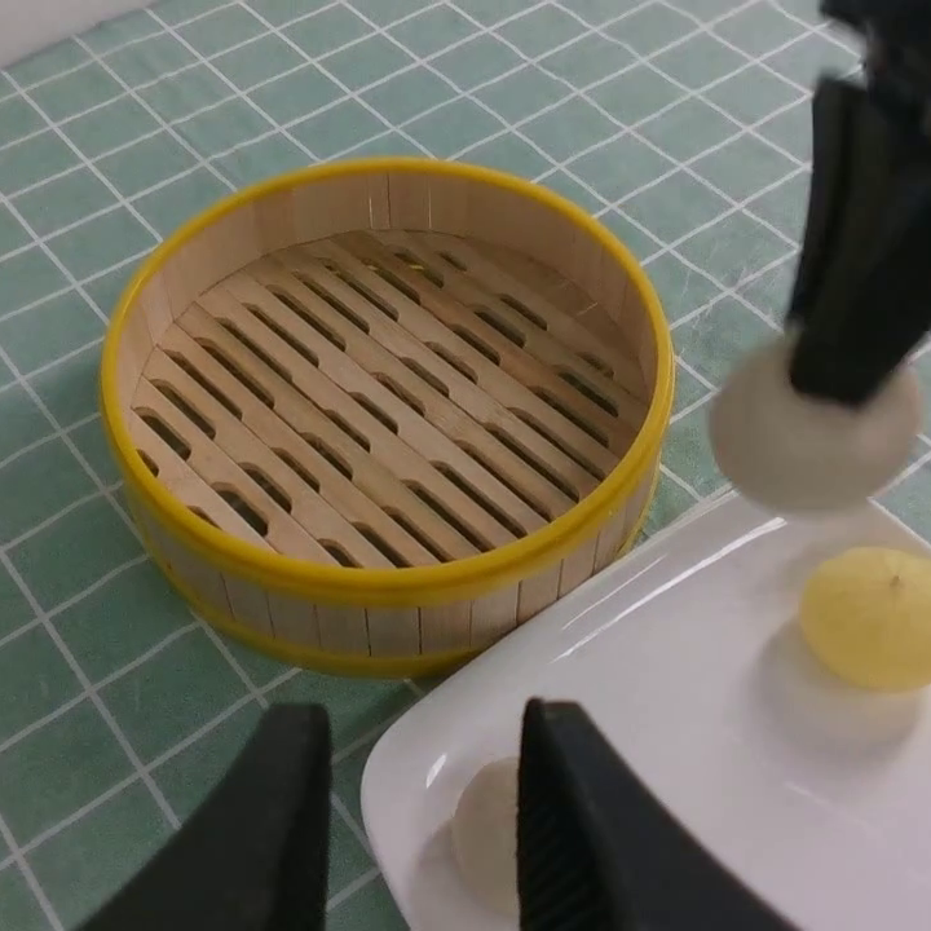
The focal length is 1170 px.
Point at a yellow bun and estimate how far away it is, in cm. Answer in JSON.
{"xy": [883, 603], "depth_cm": 39.7}
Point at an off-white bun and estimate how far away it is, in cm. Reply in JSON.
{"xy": [810, 454], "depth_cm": 33.4}
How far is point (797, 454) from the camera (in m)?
0.335
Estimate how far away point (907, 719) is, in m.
0.413
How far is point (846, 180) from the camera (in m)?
0.298
